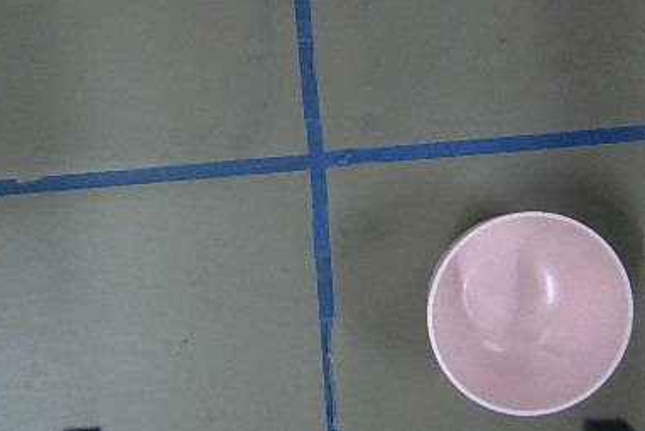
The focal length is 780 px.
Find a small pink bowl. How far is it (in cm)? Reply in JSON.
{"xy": [531, 305], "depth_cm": 50.5}
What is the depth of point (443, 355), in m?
0.475
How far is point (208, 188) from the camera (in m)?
0.499
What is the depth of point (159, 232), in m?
0.500
